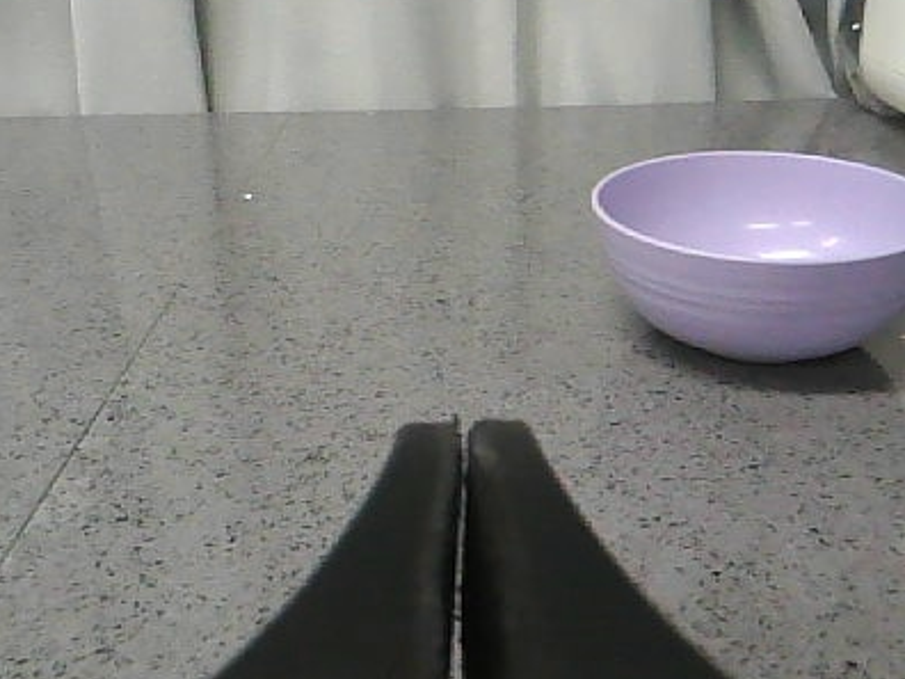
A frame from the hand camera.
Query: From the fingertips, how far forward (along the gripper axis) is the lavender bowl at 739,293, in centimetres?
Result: ~26.1 centimetres
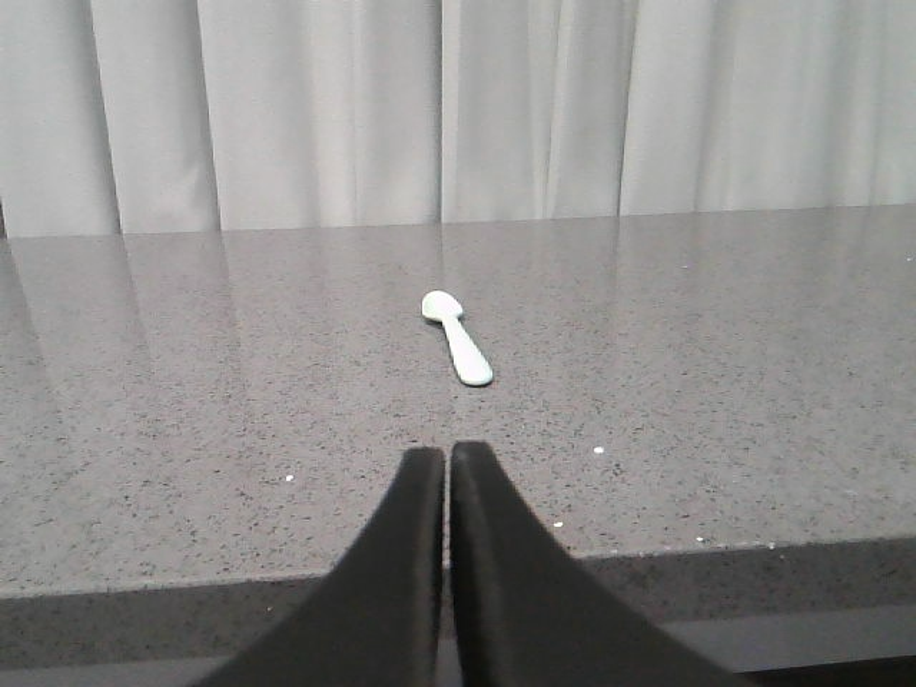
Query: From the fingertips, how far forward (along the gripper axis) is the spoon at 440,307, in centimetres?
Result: ~42.9 centimetres
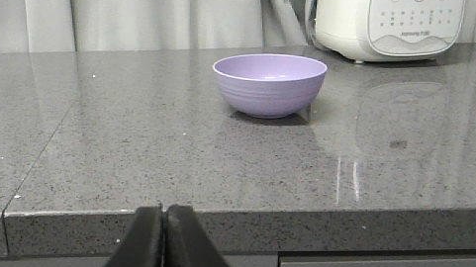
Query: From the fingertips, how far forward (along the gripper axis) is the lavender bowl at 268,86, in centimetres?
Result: ~41.5 centimetres
